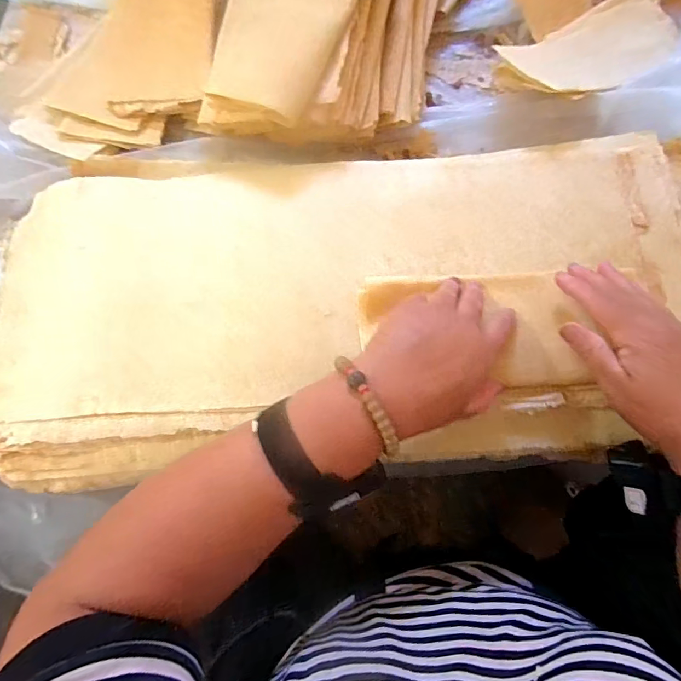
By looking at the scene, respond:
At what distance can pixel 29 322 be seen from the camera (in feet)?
1.504

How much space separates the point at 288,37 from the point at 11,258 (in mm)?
371

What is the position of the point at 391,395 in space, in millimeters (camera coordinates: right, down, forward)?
(36, 36, 281)

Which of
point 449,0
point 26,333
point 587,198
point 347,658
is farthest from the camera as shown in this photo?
point 449,0

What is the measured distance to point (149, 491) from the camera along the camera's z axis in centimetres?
28.7

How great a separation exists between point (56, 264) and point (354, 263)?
0.306 metres

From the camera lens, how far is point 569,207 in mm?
403

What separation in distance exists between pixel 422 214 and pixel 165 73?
366 millimetres

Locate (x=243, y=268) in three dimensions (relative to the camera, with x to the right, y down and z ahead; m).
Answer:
(-0.090, -0.071, 0.433)

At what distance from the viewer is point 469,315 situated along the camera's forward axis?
32.0cm

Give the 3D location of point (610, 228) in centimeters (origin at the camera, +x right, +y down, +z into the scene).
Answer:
(27.0, -11.2, 38.8)

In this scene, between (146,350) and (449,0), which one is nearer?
(146,350)

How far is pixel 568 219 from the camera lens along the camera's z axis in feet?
1.312

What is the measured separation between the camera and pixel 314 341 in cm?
39.9

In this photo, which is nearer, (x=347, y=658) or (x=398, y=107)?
(x=347, y=658)

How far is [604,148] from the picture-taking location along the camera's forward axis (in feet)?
1.374

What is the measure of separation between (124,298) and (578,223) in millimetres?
453

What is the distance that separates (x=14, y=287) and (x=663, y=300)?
64.2 centimetres

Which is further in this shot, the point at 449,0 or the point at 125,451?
the point at 449,0

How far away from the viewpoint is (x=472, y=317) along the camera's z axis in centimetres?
31.9

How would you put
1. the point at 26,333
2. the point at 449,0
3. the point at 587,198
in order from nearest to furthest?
the point at 587,198 → the point at 26,333 → the point at 449,0

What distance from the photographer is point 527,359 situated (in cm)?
35.5

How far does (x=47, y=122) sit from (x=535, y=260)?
1.863 feet
